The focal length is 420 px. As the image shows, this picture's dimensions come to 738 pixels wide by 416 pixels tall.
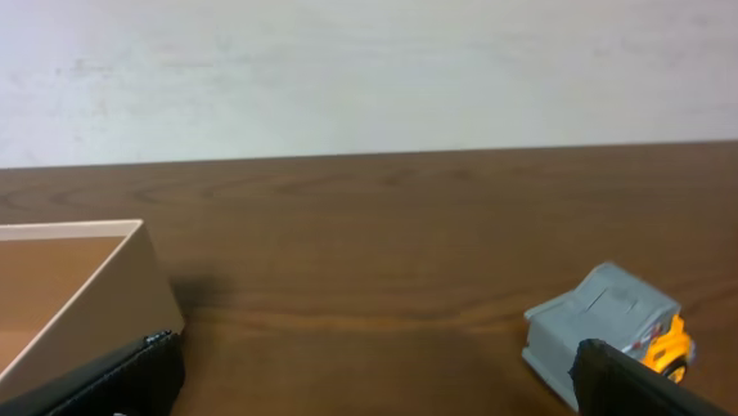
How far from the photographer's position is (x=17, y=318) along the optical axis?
337mm

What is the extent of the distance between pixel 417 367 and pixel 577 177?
1.161 feet

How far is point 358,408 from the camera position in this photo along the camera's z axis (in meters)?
0.27

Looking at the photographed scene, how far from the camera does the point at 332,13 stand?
0.51m

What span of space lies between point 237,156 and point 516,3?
0.42 metres

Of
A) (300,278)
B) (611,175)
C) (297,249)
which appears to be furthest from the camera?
(611,175)

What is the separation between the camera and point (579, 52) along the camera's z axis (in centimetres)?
52.3

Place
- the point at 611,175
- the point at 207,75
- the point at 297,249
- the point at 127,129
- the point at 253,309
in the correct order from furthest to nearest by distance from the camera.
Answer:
the point at 127,129
the point at 207,75
the point at 611,175
the point at 297,249
the point at 253,309

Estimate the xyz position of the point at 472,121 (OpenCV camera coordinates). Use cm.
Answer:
(14.2, -11.8, 57.3)

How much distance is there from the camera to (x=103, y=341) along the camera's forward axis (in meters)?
0.23

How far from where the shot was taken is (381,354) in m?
0.30

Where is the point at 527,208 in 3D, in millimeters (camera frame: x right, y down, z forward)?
(177, 0, 461)

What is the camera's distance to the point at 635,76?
0.54 m

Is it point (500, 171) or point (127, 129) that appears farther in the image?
point (127, 129)

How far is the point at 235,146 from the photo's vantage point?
0.60 metres

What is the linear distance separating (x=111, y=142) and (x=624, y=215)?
67.6cm

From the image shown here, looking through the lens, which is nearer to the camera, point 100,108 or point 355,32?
point 355,32

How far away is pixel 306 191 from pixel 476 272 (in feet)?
0.80

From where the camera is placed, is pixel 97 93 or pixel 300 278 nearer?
pixel 300 278

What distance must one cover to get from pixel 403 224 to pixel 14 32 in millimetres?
552

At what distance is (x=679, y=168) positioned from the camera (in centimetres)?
51.9

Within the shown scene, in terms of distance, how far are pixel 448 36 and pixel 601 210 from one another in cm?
27.3

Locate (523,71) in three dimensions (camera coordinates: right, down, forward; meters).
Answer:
(0.200, -0.176, 0.537)
